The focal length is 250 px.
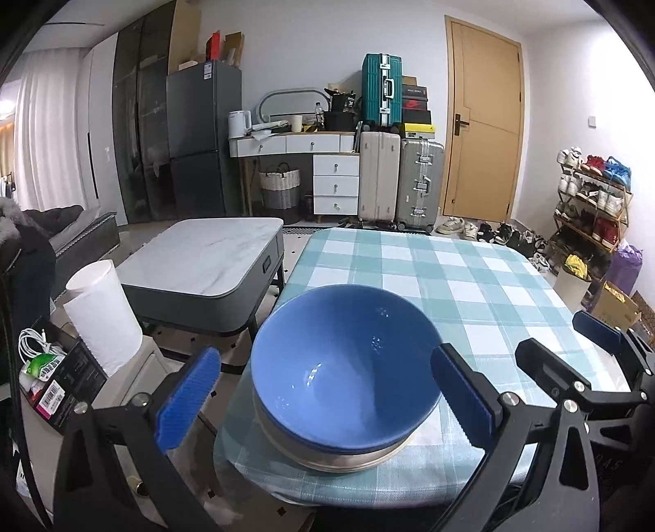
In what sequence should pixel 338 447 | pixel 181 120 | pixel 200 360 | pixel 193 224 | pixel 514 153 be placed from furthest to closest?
pixel 514 153
pixel 181 120
pixel 193 224
pixel 338 447
pixel 200 360

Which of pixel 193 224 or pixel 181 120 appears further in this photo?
pixel 181 120

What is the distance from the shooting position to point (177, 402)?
66mm

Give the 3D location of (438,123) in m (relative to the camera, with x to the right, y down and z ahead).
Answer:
(1.035, -1.366, 1.859)

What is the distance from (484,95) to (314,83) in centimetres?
165.2

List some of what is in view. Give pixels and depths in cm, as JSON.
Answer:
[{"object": "teal-and-white checked tablecloth", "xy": [471, 278], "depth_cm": 52.2}]

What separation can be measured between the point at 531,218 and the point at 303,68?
2623mm

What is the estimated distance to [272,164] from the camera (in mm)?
2144

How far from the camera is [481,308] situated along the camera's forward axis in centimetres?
42.9

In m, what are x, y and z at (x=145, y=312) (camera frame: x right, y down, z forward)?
(-0.612, 0.138, 0.683)

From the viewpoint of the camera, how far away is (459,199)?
2218 mm

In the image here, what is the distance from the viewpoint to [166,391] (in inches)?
2.64

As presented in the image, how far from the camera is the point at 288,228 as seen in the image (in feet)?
6.358

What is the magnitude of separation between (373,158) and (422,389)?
1.770 metres

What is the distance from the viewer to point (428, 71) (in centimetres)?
159.7

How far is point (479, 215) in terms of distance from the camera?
7.434 ft

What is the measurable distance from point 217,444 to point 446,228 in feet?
6.853
